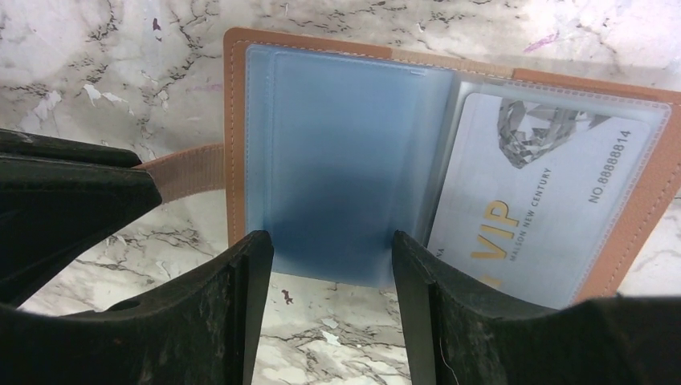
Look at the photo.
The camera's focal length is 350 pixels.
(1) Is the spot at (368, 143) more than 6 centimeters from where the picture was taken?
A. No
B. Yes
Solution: B
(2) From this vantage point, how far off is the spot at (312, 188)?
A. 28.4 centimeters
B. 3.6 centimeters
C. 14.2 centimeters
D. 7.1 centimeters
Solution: C
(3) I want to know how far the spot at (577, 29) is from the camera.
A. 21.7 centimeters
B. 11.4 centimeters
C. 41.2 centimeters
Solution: B
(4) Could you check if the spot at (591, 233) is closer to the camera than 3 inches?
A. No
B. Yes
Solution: A
